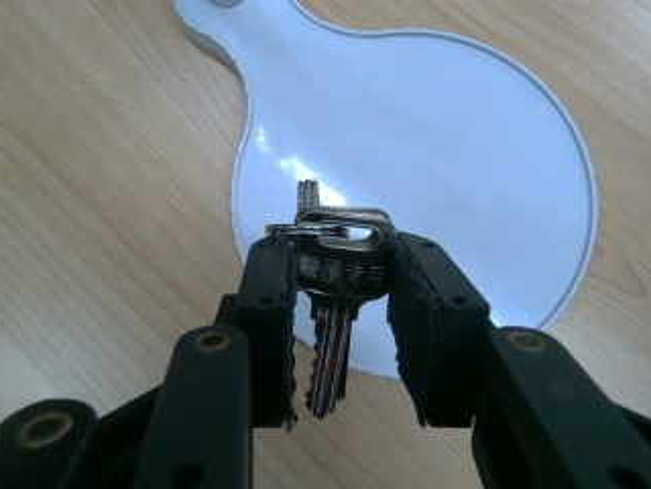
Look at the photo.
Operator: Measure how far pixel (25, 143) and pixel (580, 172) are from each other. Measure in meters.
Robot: Straight line: 0.284 meters.
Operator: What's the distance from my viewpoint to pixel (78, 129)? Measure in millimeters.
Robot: Maybe 233 millimeters.
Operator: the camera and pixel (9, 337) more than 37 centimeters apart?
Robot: No.
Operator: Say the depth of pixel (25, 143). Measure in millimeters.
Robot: Pixel (25, 143) sits about 232 millimeters away.
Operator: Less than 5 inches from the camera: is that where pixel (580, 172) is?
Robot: No.
